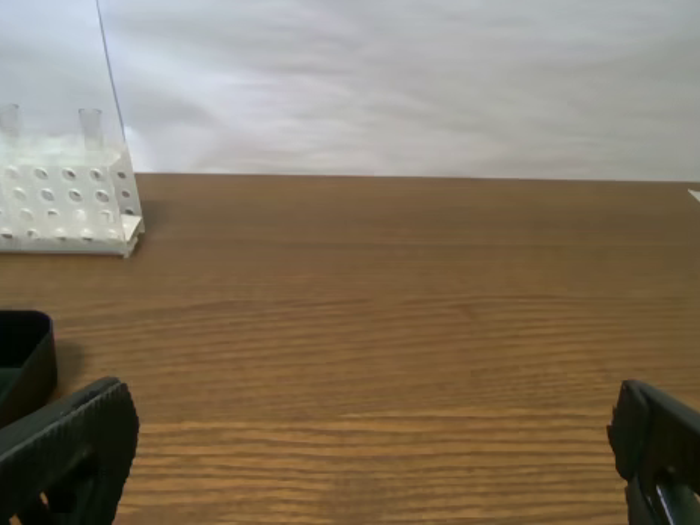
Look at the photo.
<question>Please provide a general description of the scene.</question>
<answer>The photograph shows a brown wood-grain tabletop in front of a plain white backdrop. A white perforated rack holding clear tubes stands at the left, with part of a dark, open container nearer the camera. Two black gripper fingers are visible at the lower corners, and the middle of the table is empty.</answer>
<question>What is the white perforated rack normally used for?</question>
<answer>Holding test tubes upright.</answer>
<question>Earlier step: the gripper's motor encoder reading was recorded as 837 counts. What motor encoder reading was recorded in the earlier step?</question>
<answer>The recorded motor encoder reading was 837 counts.</answer>
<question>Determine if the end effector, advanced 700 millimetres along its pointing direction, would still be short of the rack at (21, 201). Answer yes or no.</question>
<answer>no</answer>
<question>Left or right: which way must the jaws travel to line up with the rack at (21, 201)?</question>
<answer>left</answer>
